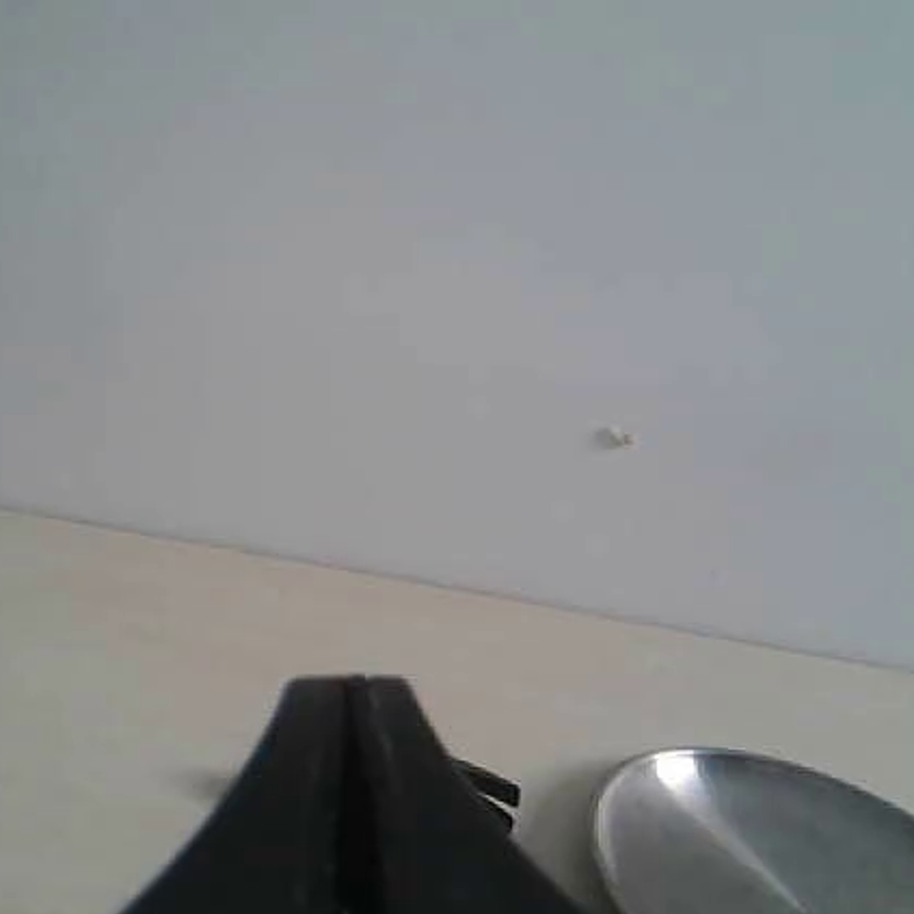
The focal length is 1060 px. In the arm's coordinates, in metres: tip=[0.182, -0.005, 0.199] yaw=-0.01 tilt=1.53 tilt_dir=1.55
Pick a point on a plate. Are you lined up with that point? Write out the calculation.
Plate: pixel (813, 895)
Where the gripper would land if it went straight down: below the image
Offset right in the image ≈ 0.252 m
Offset up in the image ≈ 0.269 m
Image right, in the arm's axes = (cos(yaw), sin(yaw)) = (cos(-0.01), sin(-0.01)) = (1.000, -0.010)
Image up, in the arm's axes = (-sin(yaw), cos(yaw)) = (0.010, 1.000)
Move = offset right × image right + offset up × image up = 0.252 × (1.000, -0.010) + 0.269 × (0.010, 1.000) = (0.255, 0.266) m
Target = tip + move = (0.182, -0.005) + (0.255, 0.266) = (0.437, 0.261) m
Distance to move = √(0.255² + 0.266²) = 0.368 m
Lined up (within 0.02 m)? 0.368 ≥ 0.02, so no
